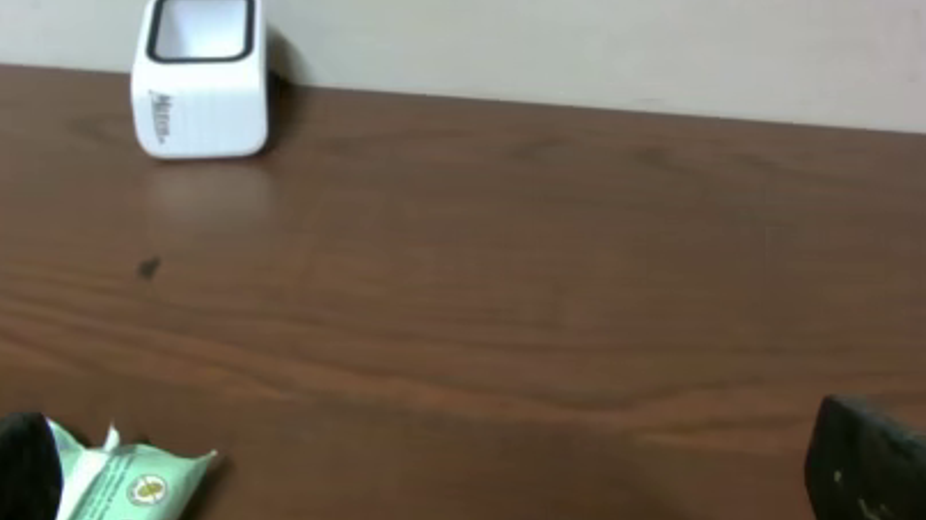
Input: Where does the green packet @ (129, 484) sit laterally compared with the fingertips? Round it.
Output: 10 cm left.
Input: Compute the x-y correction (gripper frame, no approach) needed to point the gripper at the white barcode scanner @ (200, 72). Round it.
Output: Go 15 cm left and 6 cm down.
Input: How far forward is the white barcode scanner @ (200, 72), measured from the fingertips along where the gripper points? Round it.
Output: 40 cm ahead.
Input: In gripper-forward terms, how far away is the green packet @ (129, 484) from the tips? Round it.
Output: Around 12 cm to go.
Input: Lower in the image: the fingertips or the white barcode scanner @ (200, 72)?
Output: The fingertips are lower in the image.
